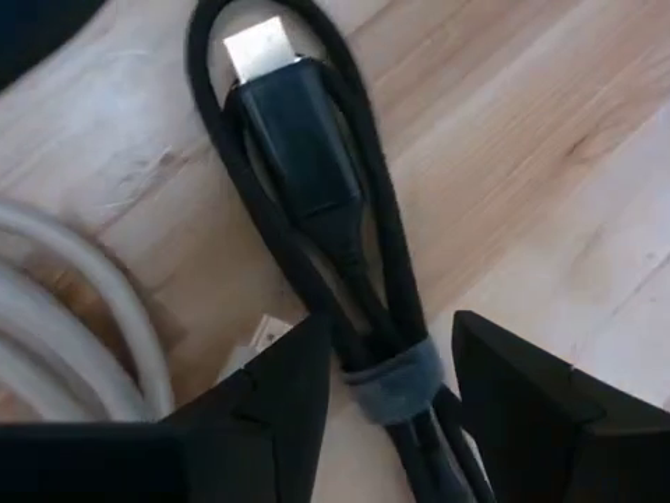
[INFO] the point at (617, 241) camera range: 14.5 centimetres
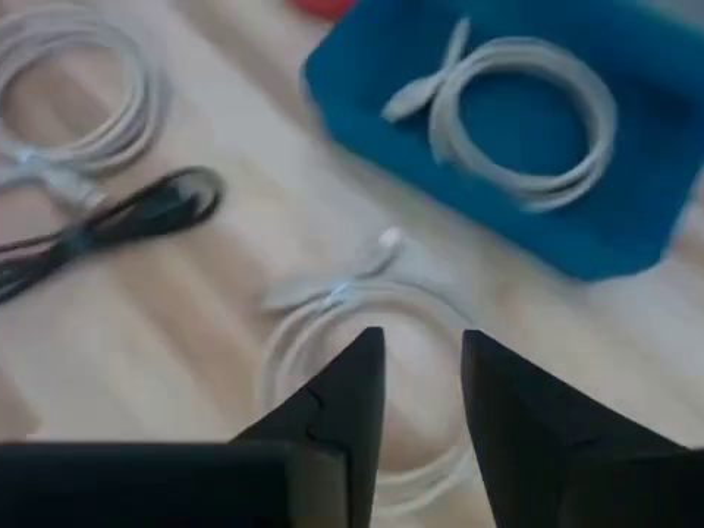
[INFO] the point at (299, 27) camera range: 41.0 centimetres
